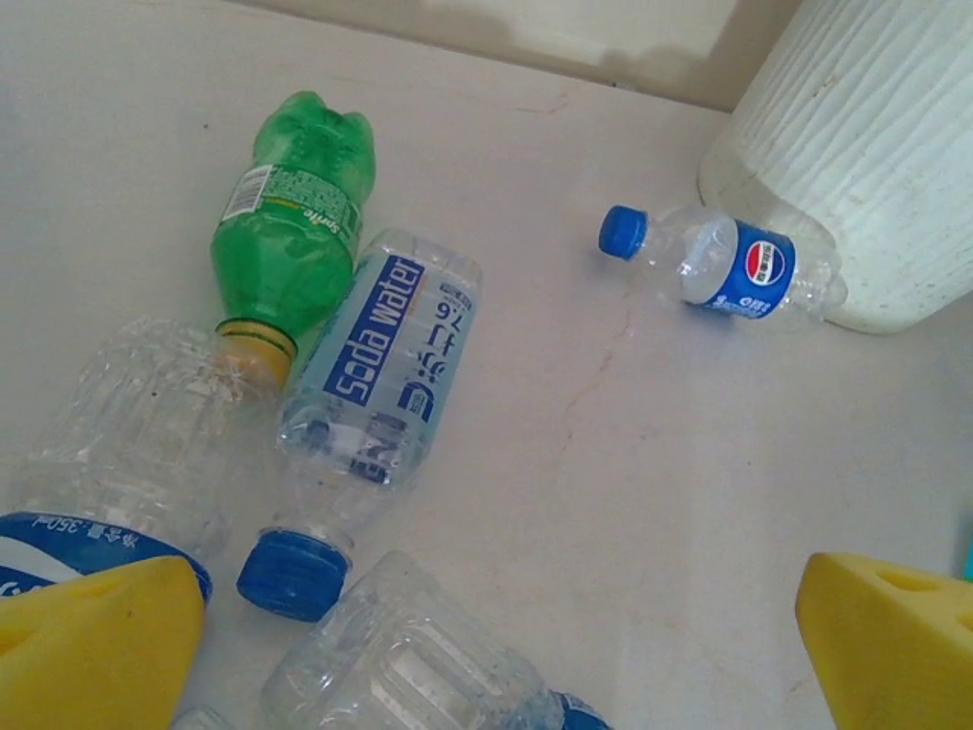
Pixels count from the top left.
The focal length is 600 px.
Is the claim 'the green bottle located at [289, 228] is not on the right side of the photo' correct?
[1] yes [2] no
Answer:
[1]
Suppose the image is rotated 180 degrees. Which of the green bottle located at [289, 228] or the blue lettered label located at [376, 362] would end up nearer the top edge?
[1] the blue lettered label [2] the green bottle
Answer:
[1]
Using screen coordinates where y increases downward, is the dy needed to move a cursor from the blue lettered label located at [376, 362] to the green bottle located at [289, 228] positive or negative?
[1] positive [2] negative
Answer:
[2]
